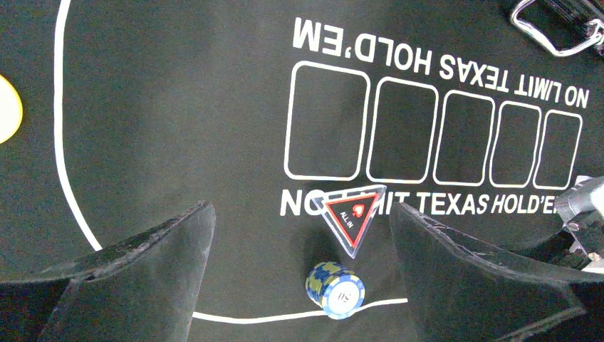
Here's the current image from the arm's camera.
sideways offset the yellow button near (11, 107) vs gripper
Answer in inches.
Just about 7 inches left.
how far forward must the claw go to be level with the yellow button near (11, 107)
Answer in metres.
Roughly 0.06 metres ahead of the tips.
